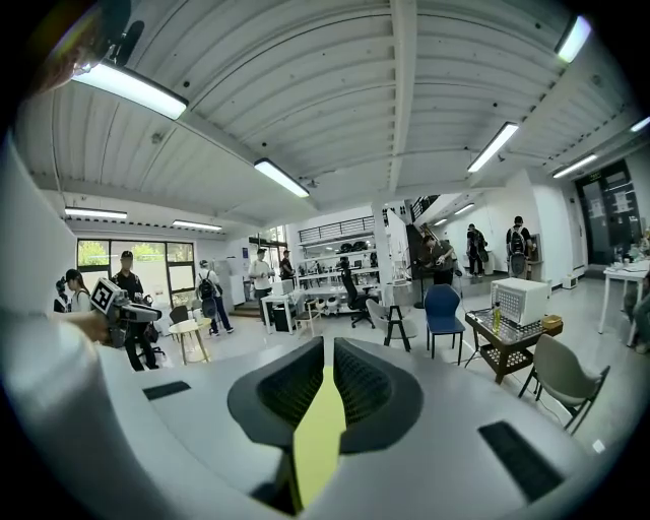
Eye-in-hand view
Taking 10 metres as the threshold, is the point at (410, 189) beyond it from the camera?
No.

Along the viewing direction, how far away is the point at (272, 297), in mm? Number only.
3817

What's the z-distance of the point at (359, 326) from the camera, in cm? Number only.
363.6

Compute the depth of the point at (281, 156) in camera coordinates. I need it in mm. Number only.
2594

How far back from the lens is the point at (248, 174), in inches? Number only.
112.8

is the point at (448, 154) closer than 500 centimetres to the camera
Yes.

